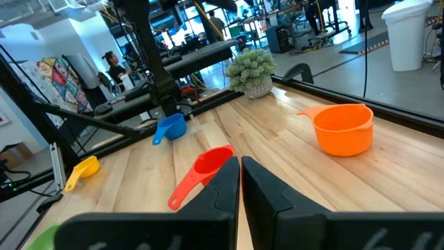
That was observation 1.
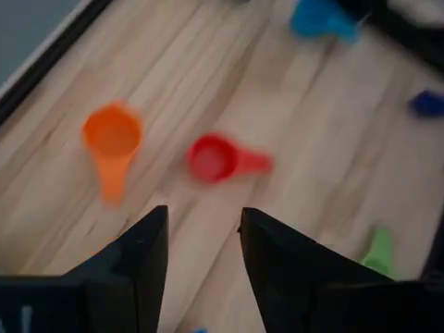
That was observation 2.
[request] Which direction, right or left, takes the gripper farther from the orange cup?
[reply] right
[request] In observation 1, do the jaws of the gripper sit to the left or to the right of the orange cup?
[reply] left
